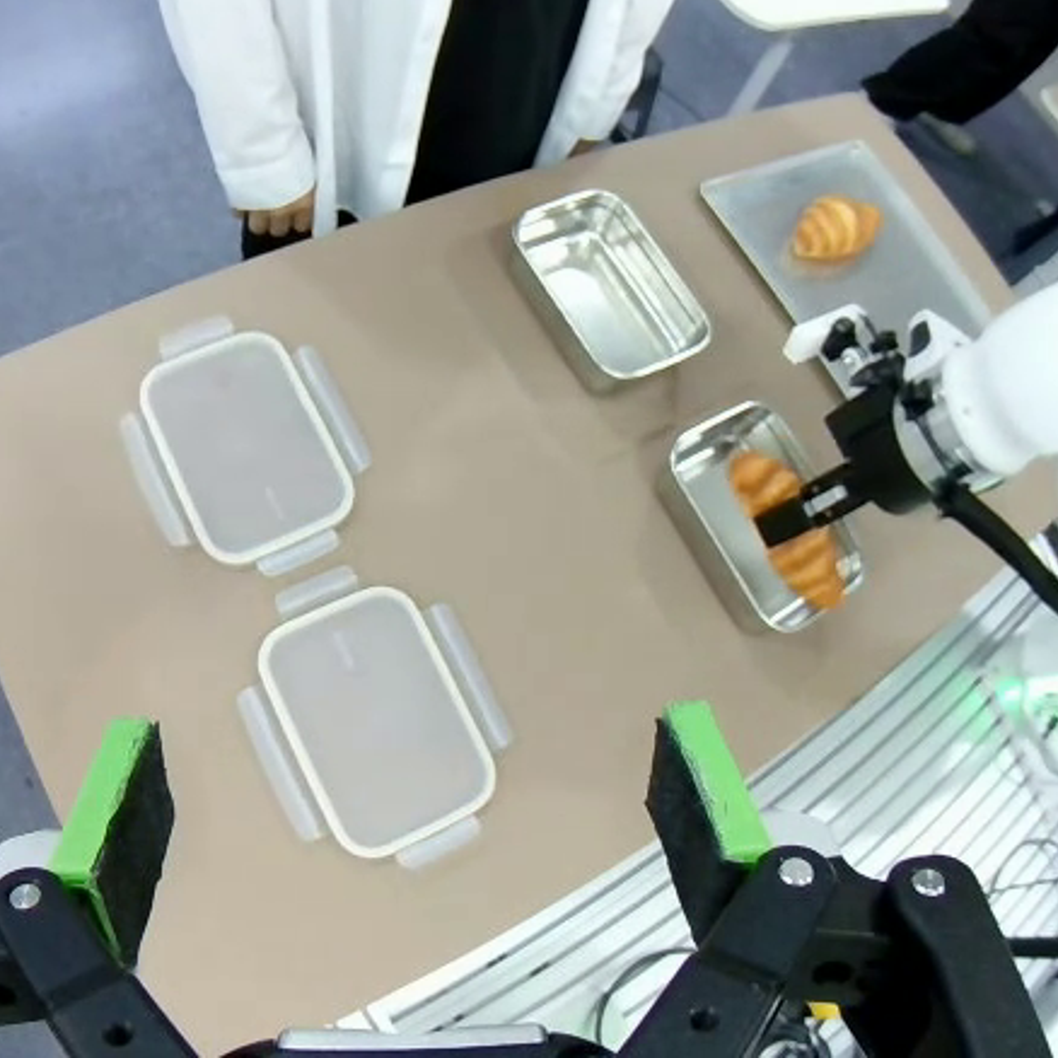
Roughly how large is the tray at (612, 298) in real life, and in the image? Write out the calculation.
True size ≈ 18.5 cm
Edges: (551, 204), (658, 371)
Size in pixels = √((658 − 551)² + (371 − 204)²) = 198 px
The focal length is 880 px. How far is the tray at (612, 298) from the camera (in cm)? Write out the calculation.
Distance from the camera = focal length × true size / size in pixels = 880 × 18.5 / 198 = 82.2 cm
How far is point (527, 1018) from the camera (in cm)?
68.3
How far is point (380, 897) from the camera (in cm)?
59.2
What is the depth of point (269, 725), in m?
0.626
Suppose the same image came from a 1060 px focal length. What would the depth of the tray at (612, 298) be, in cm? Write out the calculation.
Distance from the camera = focal length × true size / size in pixels = 1060 × 18.5 / 198 = 99.0 cm
